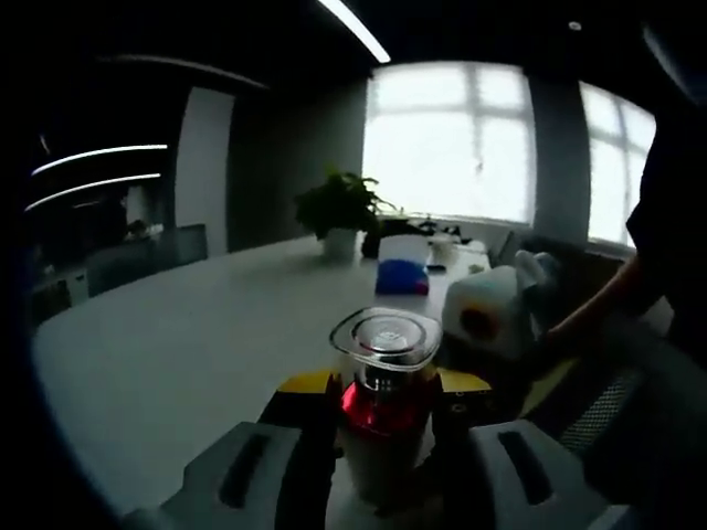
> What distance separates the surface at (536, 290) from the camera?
0.12 metres
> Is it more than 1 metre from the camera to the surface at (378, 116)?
Yes
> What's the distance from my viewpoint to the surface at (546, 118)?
1.50 metres
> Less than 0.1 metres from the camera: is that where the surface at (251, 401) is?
No
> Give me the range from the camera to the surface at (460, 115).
1.80 metres
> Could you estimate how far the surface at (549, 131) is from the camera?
1.52 metres
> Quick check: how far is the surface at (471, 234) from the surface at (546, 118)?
1.56 metres
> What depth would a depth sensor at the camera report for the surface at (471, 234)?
1.89 metres
